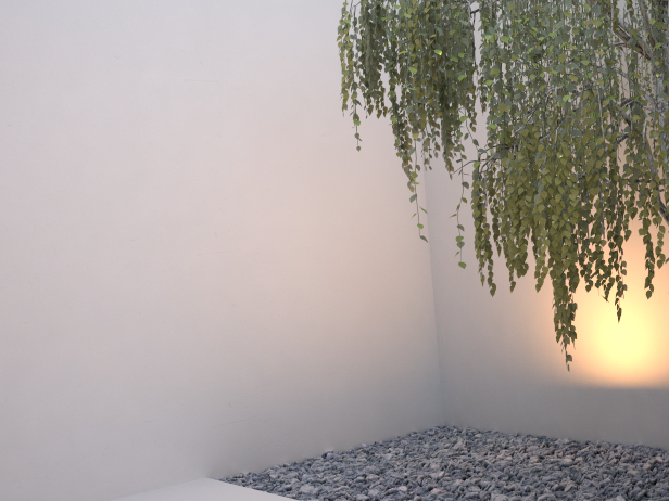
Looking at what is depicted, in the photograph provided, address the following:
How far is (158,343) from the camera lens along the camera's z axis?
477 cm

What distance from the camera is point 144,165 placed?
480 cm

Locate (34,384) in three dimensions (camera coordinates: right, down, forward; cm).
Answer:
(-128, 60, 449)

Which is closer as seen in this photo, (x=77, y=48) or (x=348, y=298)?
(x=77, y=48)

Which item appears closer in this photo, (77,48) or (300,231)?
(77,48)

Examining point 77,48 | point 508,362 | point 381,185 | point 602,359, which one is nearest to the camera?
point 602,359

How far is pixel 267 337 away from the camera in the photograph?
16.6 feet

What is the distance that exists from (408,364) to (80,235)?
1.94 meters

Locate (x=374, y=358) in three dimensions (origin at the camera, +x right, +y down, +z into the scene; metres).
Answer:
(0.24, 0.63, 5.37)

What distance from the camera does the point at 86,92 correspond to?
4.70 m

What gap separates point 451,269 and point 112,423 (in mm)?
1987

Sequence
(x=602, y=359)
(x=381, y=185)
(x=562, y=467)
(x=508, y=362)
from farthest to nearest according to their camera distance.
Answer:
(x=381, y=185) → (x=508, y=362) → (x=602, y=359) → (x=562, y=467)

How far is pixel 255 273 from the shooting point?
505 centimetres

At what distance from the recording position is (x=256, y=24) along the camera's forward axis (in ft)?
16.9

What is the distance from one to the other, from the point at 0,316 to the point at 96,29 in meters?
1.39

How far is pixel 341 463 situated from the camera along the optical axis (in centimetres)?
481

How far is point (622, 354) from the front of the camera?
428 centimetres

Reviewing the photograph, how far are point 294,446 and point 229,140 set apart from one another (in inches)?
65.4

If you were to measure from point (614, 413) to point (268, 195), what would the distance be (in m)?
2.18

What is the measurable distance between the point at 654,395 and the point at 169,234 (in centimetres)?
252

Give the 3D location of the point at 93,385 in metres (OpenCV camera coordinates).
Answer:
(-1.06, 0.63, 4.61)

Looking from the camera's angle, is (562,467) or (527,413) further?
(527,413)

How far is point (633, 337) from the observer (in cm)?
422
